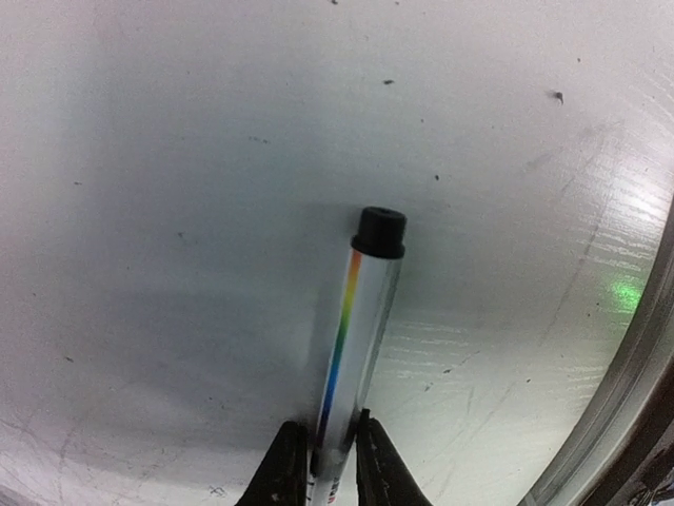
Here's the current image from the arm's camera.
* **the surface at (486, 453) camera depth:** 10.8 cm
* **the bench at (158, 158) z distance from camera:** 6.9 cm
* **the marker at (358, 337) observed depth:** 7.7 cm
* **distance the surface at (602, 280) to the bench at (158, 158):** 12.3 cm
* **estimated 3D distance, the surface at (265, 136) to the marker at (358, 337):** 4.6 cm
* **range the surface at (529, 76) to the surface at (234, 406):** 11.2 cm
